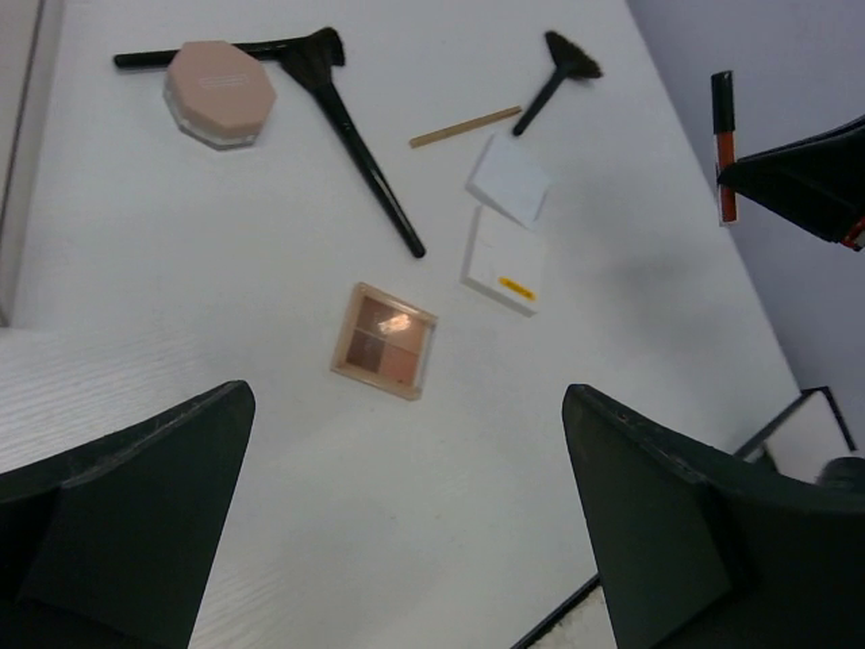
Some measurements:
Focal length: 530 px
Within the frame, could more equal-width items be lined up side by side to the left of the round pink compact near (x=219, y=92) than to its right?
No
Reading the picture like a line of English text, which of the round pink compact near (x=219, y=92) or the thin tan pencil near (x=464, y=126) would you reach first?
The round pink compact
